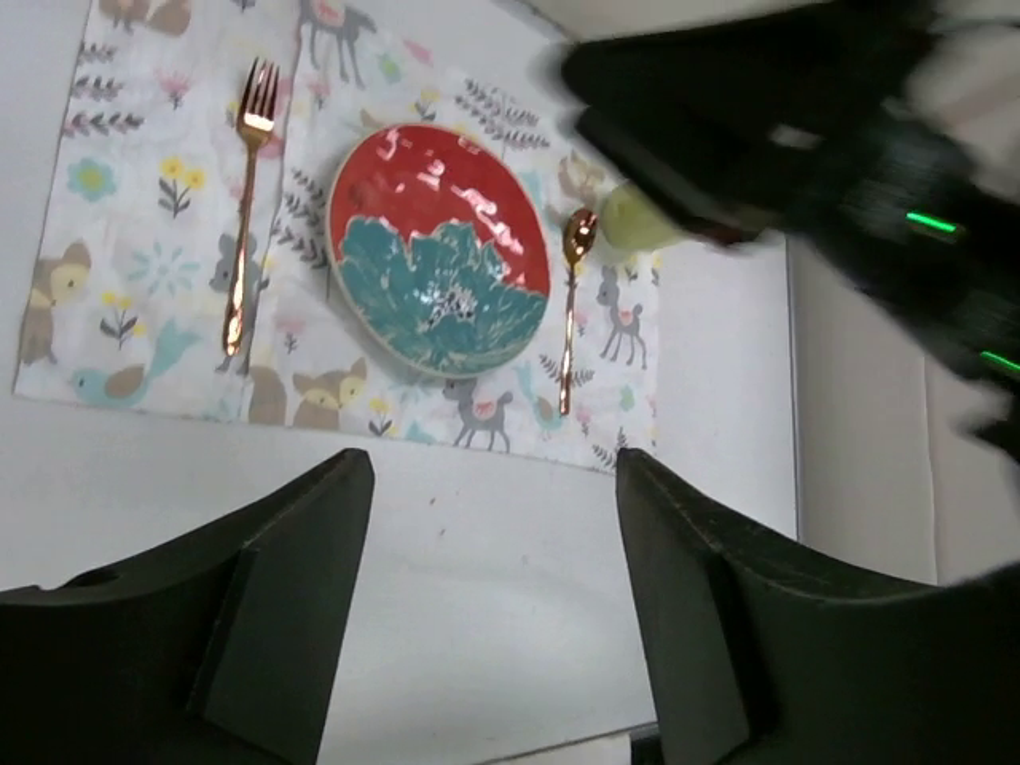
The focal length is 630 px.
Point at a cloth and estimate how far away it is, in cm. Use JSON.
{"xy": [121, 330], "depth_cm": 38.4}
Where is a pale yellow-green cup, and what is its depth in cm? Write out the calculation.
Location: (631, 223)
Opposite edges: (606, 198), (657, 248)
Size in pixels = sqrt((657 - 606)**2 + (248 - 198)**2) = 71 px
Real size ~ 7.5 cm
Depth = focal length * real size / size in pixels = 630 * 7.5 / 71 = 66.5 cm
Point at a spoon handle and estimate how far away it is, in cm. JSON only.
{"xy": [571, 282], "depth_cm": 62.9}
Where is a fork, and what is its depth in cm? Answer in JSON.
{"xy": [257, 112], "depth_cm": 44.9}
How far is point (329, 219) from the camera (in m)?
0.449
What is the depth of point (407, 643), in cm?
47.6
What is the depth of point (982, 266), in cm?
21.9
